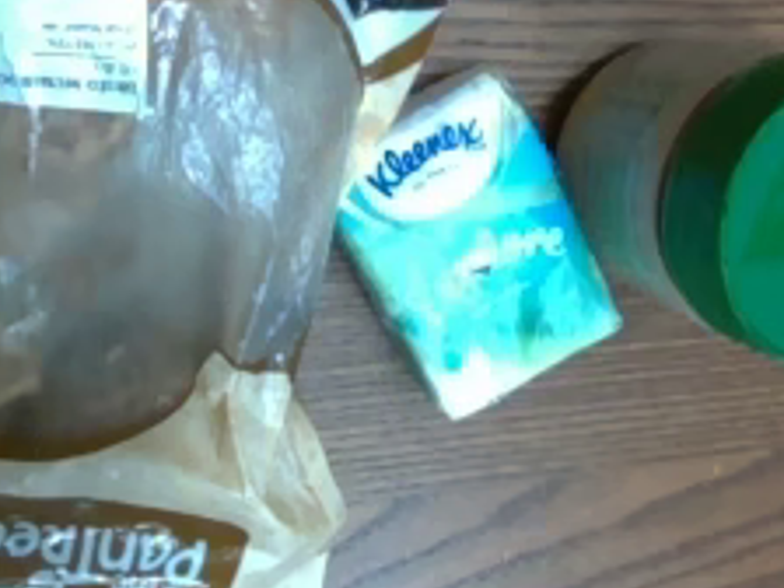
required jaw opening for the teal tissue pack located at (456, 222)	5.3 cm
straight-line distance the teal tissue pack located at (456, 222) to the brown snack bag located at (106, 19)	9.9 cm
the brown snack bag located at (106, 19) observed depth	22.1 cm
